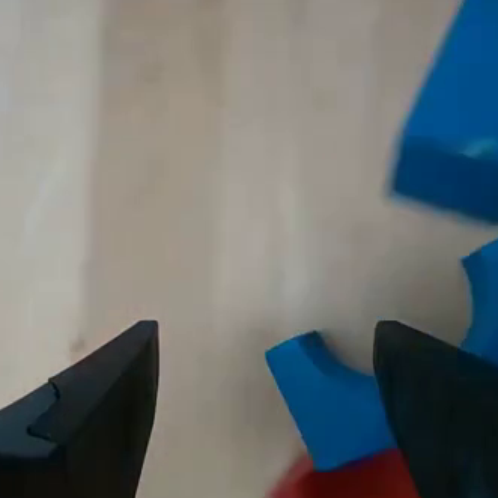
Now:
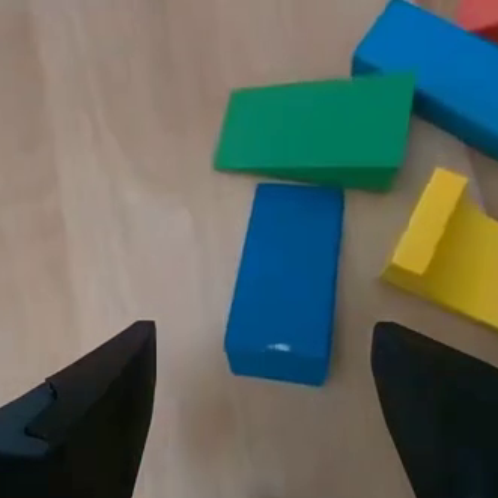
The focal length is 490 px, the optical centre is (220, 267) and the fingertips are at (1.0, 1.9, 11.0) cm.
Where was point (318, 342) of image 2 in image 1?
out of view
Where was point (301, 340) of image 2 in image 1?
out of view
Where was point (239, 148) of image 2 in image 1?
out of view
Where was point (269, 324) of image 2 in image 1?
[466, 122]
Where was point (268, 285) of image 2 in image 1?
[473, 79]
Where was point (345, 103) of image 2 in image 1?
out of view
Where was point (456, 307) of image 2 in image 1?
out of view
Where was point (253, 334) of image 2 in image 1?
[442, 130]
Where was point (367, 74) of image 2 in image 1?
out of view
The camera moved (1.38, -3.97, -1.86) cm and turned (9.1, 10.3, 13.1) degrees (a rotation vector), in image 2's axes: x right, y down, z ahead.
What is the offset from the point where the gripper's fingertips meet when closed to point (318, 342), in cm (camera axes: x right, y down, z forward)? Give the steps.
Same point in image 1: out of view, so can't triangulate
Depth by eye ~ 13.3 cm
Right of the camera = (x - centre x) * depth / focal length = (318 - 220) * 13.3 / 490 = 2.7 cm
Down from the camera = (y - centre y) * depth / focal length = (342 - 267) * 13.3 / 490 = 2.0 cm
From the fingertips = (right, down, depth) - fingertips = (2.7, 2.0, 13.3) - (1.0, 1.9, 11.0) = (1.7, 0.1, 2.3) cm
Between the fingers? no
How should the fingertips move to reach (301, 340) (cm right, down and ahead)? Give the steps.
Same point in image 1: out of view, so can't triangulate
Depth by eye ~ 13.4 cm
Right of the camera = (x - centre x) * depth / focal length = (301 - 220) * 13.4 / 490 = 2.2 cm
Down from the camera = (y - centre y) * depth / focal length = (340 - 267) * 13.4 / 490 = 2.0 cm
From the fingertips = (right, down, depth) - fingertips = (2.2, 2.0, 13.4) - (1.0, 1.9, 11.0) = (1.2, 0.1, 2.4) cm
Between the fingers? no
